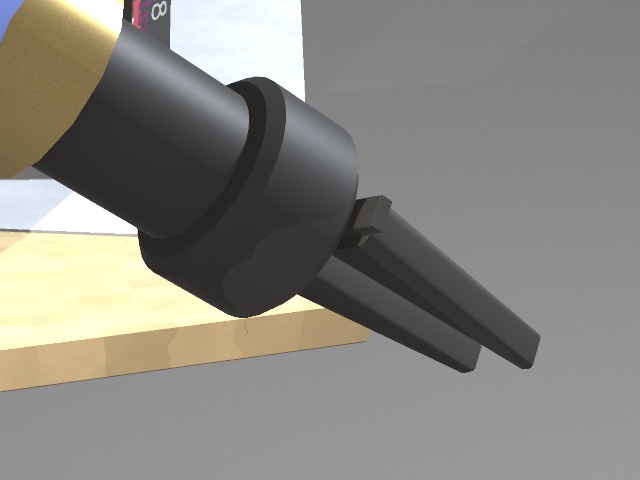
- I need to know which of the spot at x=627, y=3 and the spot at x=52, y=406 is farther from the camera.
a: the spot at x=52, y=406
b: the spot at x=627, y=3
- b: the spot at x=627, y=3
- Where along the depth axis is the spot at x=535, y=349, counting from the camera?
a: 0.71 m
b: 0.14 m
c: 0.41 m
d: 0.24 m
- a: 0.71 m
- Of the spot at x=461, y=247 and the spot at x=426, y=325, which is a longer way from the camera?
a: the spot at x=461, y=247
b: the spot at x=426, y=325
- a: the spot at x=461, y=247
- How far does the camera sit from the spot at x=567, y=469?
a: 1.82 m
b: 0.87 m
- a: 1.82 m
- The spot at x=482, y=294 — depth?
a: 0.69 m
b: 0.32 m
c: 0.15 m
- a: 0.69 m
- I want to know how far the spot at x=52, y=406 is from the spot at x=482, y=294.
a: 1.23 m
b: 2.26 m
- a: 1.23 m
